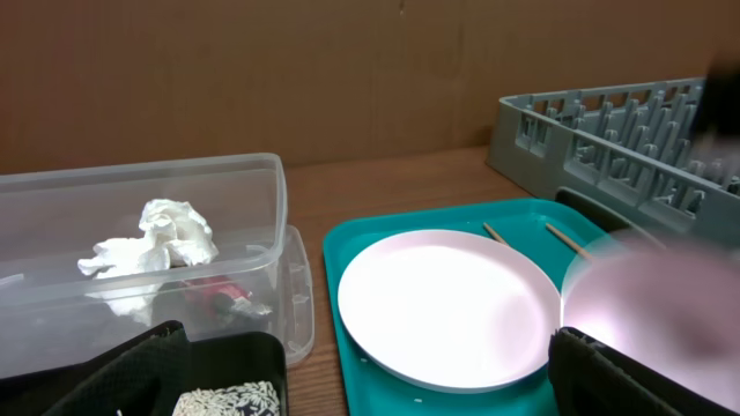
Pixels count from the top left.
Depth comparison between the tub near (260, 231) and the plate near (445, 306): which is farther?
The tub is more distant.
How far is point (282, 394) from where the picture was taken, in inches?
That's 9.8 inches.
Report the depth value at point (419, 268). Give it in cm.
Somewhere near 37.1 centimeters.
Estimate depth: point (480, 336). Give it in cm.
Approximately 30.0 centimeters.
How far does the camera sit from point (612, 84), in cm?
Around 68.7 centimeters.
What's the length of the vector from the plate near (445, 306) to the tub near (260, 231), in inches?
Close to 8.5 inches.
